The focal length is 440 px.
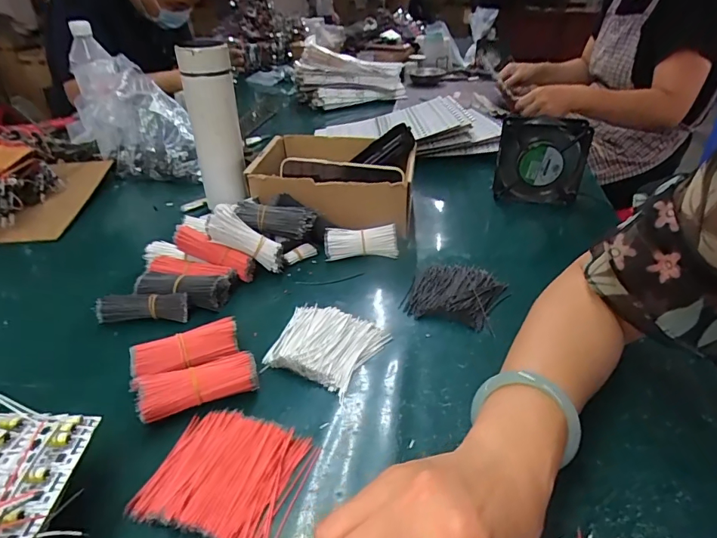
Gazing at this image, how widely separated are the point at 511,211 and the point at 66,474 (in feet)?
2.05

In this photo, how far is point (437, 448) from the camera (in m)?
0.33

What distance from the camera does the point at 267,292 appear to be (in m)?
0.51

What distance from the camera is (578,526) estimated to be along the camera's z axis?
278mm

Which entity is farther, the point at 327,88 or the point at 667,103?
the point at 327,88

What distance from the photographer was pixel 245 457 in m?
0.32

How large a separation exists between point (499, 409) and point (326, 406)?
0.472 ft

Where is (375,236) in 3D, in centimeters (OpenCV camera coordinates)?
(2.1, -4.1, 55.0)

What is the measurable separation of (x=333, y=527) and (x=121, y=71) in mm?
914

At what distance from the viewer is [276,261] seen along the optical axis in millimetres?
517

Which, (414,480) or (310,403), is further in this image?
(310,403)

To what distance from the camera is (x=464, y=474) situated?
228mm

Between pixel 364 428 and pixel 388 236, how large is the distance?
0.862 feet

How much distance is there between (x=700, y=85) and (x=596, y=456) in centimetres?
101.6

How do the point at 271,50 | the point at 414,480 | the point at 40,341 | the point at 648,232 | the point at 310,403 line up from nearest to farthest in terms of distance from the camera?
the point at 414,480
the point at 648,232
the point at 310,403
the point at 40,341
the point at 271,50

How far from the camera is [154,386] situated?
0.34 m

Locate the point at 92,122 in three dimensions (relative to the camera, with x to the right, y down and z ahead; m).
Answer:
(-0.457, -0.252, 0.762)

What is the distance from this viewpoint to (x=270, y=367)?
0.40 m

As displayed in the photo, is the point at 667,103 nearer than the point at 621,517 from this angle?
No

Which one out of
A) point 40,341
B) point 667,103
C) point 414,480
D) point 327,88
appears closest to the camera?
point 414,480

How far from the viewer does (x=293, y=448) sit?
33.0 cm

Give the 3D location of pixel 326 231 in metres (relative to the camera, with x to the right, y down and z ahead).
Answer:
(-0.040, -0.046, 0.551)

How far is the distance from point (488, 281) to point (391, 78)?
3.169 ft
